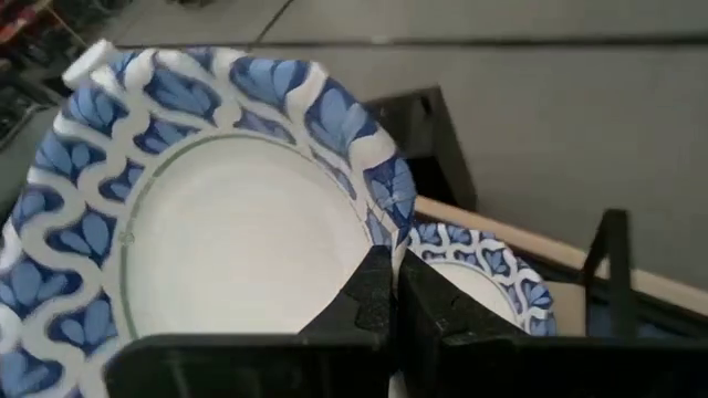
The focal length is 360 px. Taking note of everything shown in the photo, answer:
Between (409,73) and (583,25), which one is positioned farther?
(409,73)

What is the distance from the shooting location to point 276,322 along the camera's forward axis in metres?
0.148

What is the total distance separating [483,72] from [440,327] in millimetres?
1777

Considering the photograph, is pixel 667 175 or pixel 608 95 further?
pixel 608 95

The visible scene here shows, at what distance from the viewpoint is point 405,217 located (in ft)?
0.318

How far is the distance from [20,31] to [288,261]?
178.70 inches

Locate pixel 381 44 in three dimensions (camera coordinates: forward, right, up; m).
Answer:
(2.080, 0.127, 0.904)

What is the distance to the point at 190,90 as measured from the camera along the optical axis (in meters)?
0.140

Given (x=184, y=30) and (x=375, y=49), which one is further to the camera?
(x=184, y=30)

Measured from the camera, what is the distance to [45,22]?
10.915 feet

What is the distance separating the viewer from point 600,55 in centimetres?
141.5

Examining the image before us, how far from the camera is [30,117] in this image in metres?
2.901

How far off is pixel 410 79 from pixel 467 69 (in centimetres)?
28.3

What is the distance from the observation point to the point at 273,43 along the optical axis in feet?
8.739

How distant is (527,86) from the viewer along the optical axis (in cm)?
149.4

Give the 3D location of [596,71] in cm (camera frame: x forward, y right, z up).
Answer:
(138.8, 92.6, 50.4)

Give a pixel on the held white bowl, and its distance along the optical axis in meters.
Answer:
[221,231], 0.156 meters

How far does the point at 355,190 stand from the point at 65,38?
4623 millimetres
